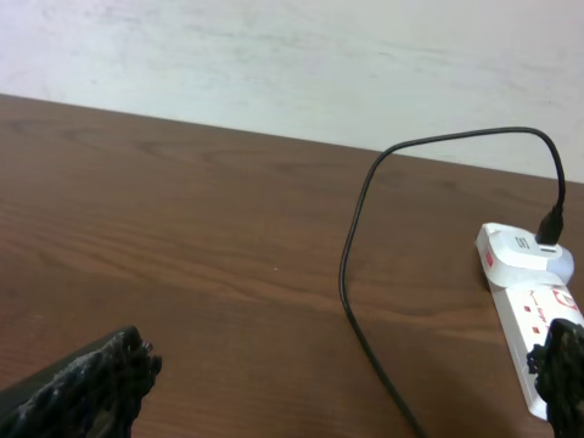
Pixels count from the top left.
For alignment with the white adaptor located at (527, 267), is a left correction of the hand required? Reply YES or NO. NO
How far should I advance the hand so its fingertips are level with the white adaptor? about 0.217 meters
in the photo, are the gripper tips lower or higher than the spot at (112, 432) higher
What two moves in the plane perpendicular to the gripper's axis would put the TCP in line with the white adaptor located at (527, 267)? right: 0.162 meters / down: 0.107 meters
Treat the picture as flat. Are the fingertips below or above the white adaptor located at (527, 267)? below
